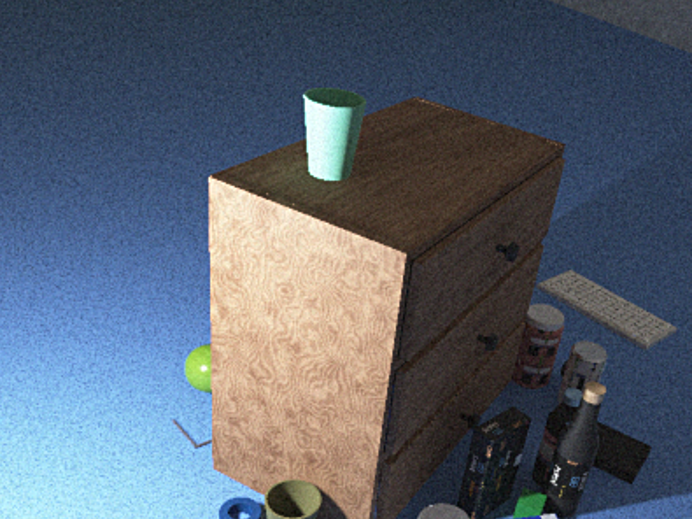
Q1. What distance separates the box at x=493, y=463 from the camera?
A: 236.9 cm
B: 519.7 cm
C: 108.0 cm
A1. C

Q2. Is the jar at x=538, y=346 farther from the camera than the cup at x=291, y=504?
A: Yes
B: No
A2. A

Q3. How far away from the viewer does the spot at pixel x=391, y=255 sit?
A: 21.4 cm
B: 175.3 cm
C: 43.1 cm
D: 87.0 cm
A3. D

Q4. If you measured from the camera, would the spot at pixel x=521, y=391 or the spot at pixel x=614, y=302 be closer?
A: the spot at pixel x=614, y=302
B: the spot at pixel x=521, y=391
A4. B

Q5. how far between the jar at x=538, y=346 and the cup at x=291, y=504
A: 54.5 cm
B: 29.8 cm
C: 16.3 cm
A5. A

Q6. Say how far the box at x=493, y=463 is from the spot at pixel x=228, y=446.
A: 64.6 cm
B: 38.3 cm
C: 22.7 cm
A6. B

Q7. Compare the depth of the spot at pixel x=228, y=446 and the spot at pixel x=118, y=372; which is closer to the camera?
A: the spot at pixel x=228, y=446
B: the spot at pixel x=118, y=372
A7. A

